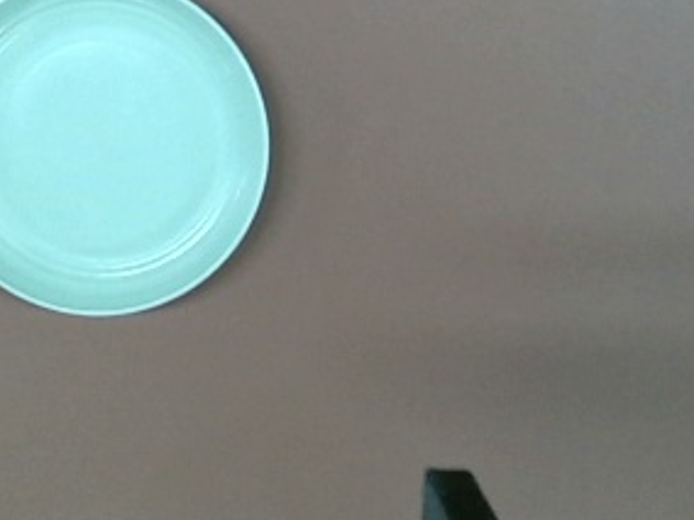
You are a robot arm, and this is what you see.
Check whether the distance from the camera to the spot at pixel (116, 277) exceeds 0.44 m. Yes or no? Yes
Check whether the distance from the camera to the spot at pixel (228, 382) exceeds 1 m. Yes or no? No
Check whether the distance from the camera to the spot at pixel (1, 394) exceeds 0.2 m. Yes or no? Yes
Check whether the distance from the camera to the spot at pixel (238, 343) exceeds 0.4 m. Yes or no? Yes
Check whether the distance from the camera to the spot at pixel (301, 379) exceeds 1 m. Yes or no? No
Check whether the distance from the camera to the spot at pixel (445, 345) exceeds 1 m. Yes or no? No
